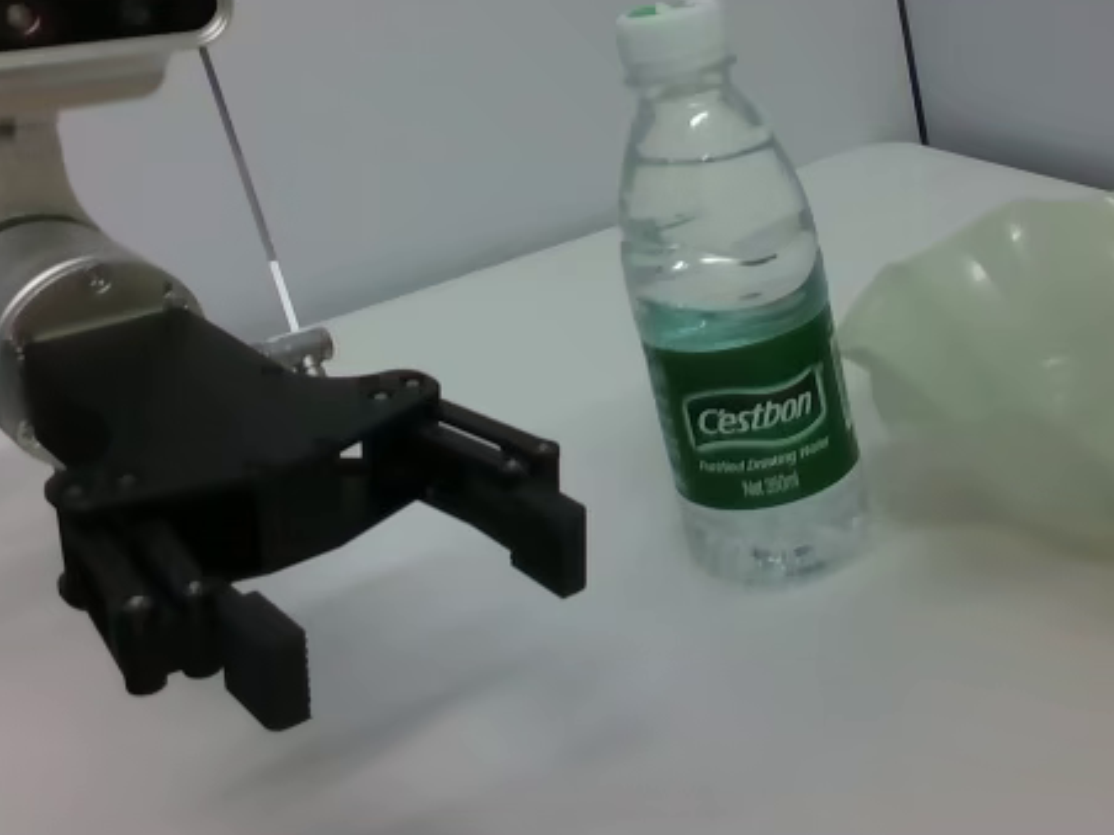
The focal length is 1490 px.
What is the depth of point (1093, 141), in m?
0.78
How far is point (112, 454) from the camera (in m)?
0.31
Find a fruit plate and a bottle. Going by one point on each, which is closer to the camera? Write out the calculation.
Fruit plate: pixel (1028, 353), depth ≈ 54.1 cm
Bottle: pixel (723, 262), depth ≈ 42.8 cm
Depths: 42.8 < 54.1
Closer to the camera: bottle
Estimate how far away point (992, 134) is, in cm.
87.2
